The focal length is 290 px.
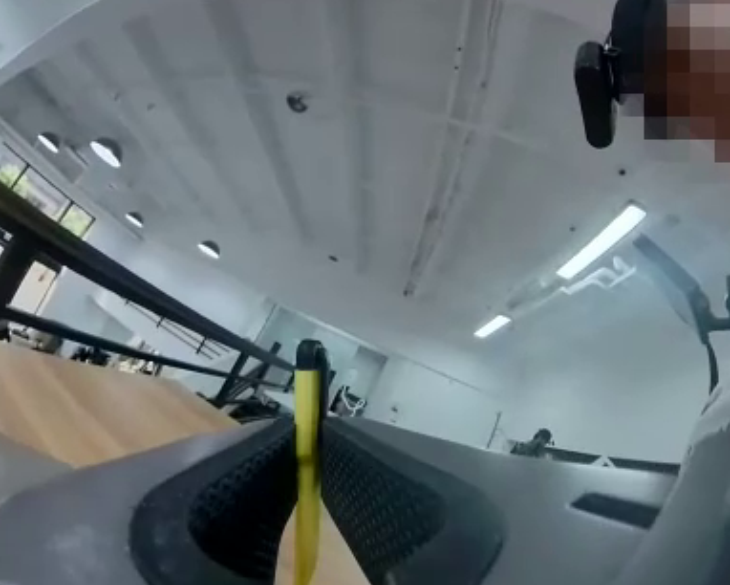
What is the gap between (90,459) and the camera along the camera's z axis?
0.862 feet

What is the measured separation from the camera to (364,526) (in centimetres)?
8.2

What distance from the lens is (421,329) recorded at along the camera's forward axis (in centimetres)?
590.0

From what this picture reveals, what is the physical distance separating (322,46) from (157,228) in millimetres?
6110

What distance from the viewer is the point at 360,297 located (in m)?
6.045

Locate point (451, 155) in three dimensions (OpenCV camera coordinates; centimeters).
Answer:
(92.1, -136.7, 279.0)

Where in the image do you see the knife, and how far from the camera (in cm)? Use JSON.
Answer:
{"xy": [306, 459], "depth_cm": 10.2}

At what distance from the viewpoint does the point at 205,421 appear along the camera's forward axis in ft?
2.386

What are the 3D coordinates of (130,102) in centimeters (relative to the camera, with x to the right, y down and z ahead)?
(-361.9, -310.9, 310.5)

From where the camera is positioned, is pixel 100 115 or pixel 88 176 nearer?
pixel 100 115

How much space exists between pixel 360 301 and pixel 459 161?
3717 millimetres

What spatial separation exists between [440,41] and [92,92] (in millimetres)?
5276

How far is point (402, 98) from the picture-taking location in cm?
243.8

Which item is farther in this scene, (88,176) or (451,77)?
(88,176)

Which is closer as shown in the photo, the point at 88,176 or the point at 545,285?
the point at 545,285

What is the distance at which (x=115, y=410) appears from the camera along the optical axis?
1.437 ft

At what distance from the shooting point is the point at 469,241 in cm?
381.3

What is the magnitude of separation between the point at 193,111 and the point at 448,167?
3.592 metres
